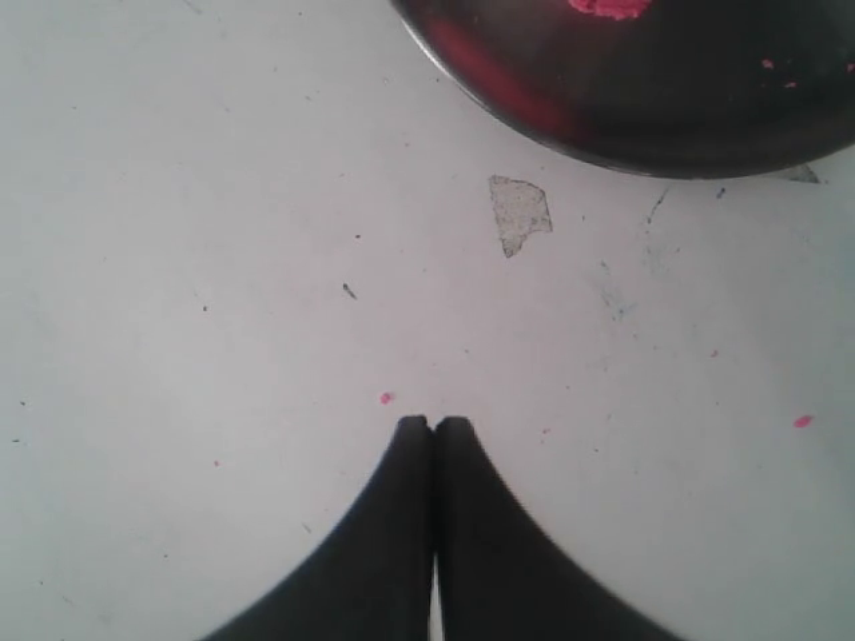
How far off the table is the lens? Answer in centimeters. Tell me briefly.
The camera is at 26 centimetres.
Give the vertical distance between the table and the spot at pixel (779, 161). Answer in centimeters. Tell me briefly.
It's 2 centimetres up.
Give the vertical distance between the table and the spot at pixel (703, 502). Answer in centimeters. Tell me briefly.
It's 0 centimetres up.
